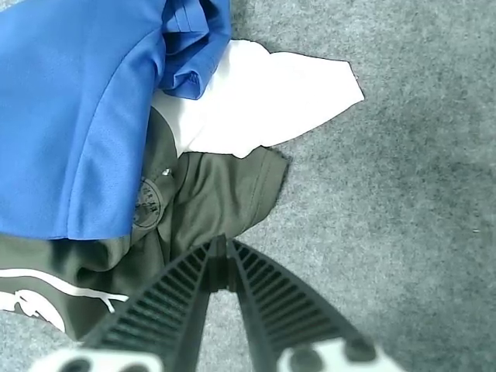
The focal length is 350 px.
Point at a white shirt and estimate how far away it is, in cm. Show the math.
Position in the image: (263, 100)
Opposite edges: (169, 136), (323, 59)
Size in the image = √((323 - 169)² + (136 - 59)²) = 172 px
Real size ≈ 12.6 cm
Depth = focal length × real size / size in the image = 350 × 12.6 / 172 = 25.6 cm
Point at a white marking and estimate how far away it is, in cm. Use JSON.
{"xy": [31, 297], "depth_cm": 21.2}
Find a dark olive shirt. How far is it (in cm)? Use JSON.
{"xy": [208, 193], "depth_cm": 25.9}
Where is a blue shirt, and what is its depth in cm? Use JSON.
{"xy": [77, 117], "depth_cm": 19.8}
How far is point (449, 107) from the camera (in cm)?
24.9
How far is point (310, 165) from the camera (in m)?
0.263
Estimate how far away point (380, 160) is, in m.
0.256
